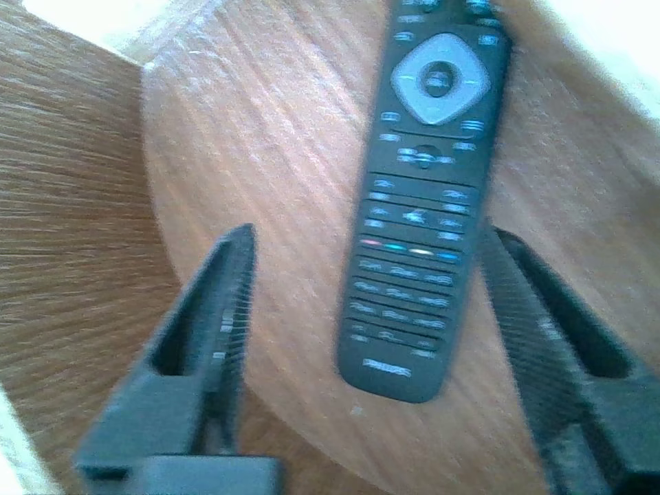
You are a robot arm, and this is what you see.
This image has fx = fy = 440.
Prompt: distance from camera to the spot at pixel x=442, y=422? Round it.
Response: About 20 centimeters from the camera.

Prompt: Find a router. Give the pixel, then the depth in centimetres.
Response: There isn't a router in this view.

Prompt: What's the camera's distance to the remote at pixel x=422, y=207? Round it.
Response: Roughly 18 centimeters from the viewpoint.

